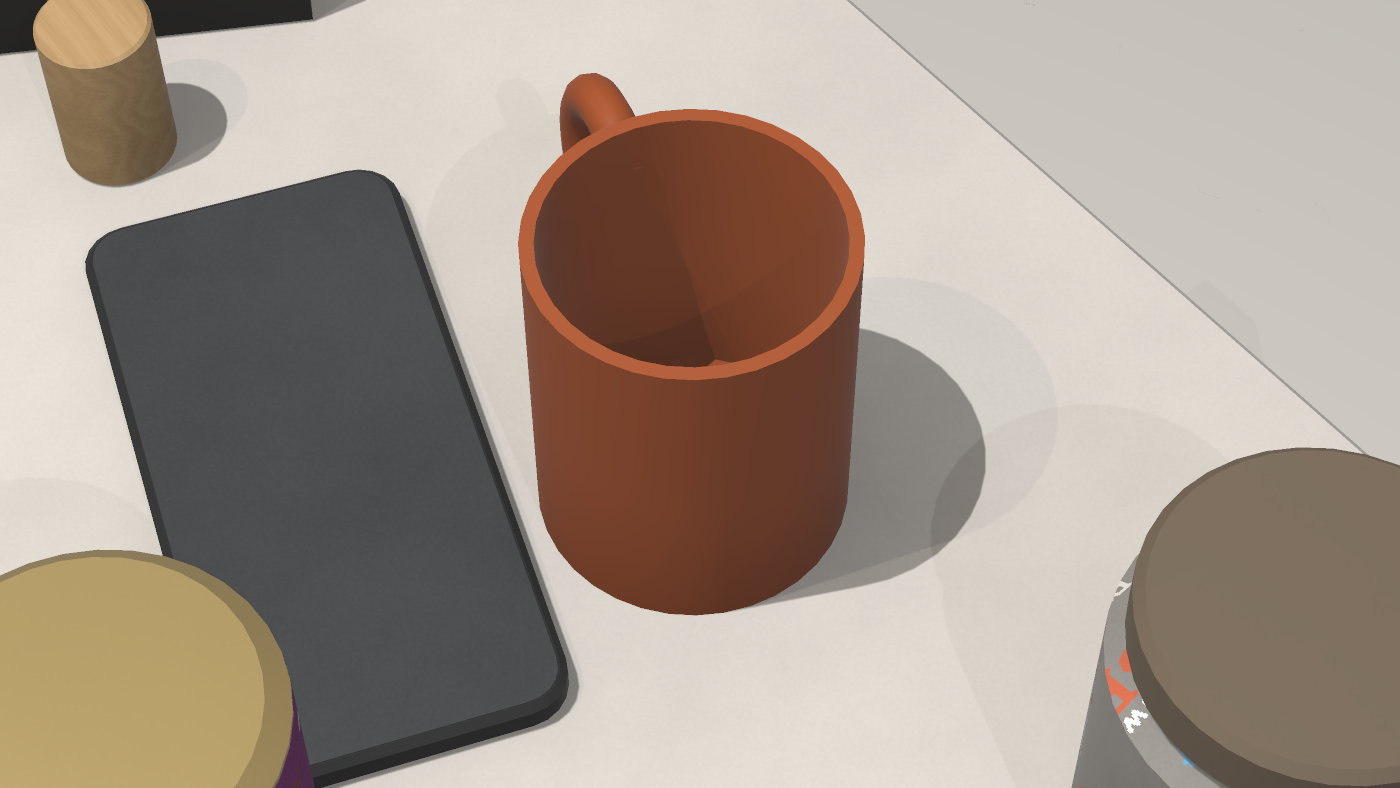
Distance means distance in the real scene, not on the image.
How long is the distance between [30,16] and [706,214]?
0.629 feet

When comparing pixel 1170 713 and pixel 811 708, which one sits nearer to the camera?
pixel 1170 713

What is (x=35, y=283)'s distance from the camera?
676 millimetres

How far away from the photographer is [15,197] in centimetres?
69.1

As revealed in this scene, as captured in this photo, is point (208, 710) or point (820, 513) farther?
point (820, 513)

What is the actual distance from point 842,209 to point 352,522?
0.128 metres

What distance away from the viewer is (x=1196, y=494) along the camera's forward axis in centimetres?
52.3

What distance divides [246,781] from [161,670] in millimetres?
25

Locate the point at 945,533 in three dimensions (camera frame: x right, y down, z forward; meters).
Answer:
(0.053, 0.030, 0.636)

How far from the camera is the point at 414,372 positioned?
2.135 ft

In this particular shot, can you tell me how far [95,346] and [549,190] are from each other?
0.451 ft

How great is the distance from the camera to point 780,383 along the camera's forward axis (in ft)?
1.852

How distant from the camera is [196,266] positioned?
66.8 cm

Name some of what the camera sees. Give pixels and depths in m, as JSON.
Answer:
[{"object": "phone", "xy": [330, 465], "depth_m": 0.636}, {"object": "cylinder", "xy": [106, 88], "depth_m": 0.665}]

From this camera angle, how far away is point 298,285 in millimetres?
665

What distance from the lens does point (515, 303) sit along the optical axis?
0.672 meters

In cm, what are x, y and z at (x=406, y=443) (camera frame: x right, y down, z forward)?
(-6.3, 1.1, 64.0)

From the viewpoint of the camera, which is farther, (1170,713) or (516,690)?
(516,690)
